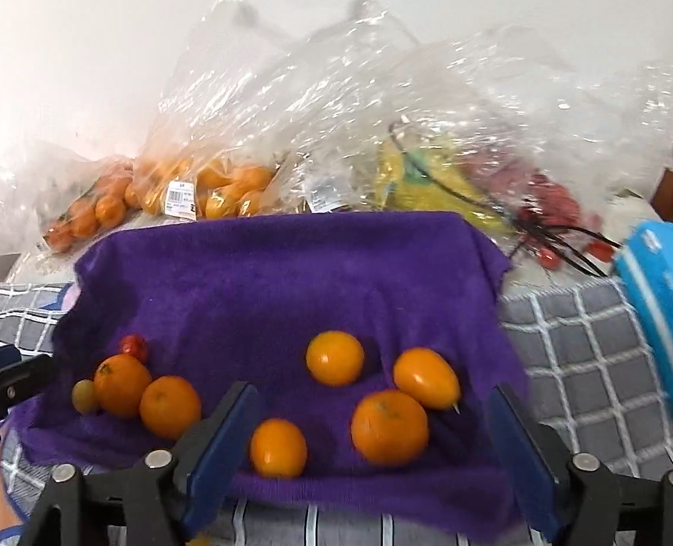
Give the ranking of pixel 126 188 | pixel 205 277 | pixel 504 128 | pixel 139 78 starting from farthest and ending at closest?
1. pixel 126 188
2. pixel 139 78
3. pixel 205 277
4. pixel 504 128

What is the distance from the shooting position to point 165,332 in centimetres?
26.2

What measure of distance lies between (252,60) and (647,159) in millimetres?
500

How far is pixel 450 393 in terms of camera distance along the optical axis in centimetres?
18.7

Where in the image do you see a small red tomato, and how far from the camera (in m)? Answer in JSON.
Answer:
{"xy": [134, 346], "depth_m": 0.232}

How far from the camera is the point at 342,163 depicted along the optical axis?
31.1cm

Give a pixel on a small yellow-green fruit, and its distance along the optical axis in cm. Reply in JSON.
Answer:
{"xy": [84, 396], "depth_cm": 20.7}

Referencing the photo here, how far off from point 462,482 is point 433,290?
0.15 meters

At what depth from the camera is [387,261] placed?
0.29 m

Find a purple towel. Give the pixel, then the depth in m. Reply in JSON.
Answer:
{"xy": [296, 276], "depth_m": 0.289}

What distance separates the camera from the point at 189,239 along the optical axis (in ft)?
0.98

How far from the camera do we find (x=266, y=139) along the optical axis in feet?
1.10

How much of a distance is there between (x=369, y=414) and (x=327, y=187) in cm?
20.3

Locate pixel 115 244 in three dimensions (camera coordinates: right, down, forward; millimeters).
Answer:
(-215, -30, 300)

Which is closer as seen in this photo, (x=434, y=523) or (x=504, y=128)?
(x=434, y=523)

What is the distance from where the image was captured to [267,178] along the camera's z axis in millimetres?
354

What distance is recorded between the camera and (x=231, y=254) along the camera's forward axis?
11.92 inches

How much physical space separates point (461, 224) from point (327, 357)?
0.15 metres

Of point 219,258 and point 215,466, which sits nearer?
point 215,466

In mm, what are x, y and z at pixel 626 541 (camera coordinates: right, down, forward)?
(160, 152, 108)
